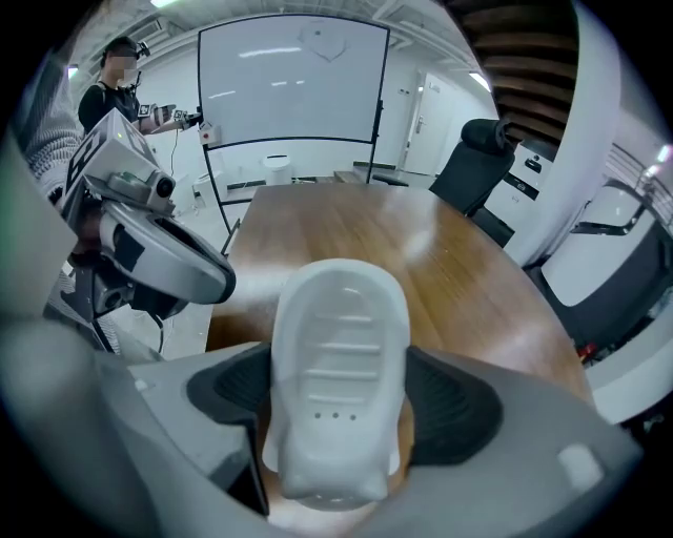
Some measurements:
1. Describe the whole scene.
A gripper holds a white, ridged plastic piece over a brown wooden table in a bright office-like room. A whiteboard on a dark-framed stand is at the back, with a person wearing head-mounted gear to its left. Dark chairs are on the right, and another gripper device is on the left.
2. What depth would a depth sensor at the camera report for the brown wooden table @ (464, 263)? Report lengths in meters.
0.24 m
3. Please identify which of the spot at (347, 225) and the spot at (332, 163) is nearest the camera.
the spot at (347, 225)
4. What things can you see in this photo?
A white plastic object held in gripper jaws, a wooden table, a whiteboard, office chairs, a person, a door and a white cabinet.
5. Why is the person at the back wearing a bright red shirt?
The shirt is black, not red.
